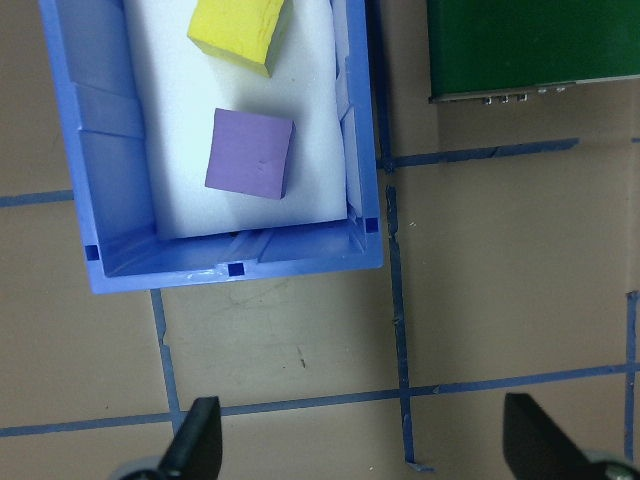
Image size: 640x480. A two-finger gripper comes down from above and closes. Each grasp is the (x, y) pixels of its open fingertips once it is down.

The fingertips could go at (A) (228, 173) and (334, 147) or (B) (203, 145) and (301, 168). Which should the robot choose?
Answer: B

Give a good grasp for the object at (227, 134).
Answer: [[204, 147], [301, 163]]

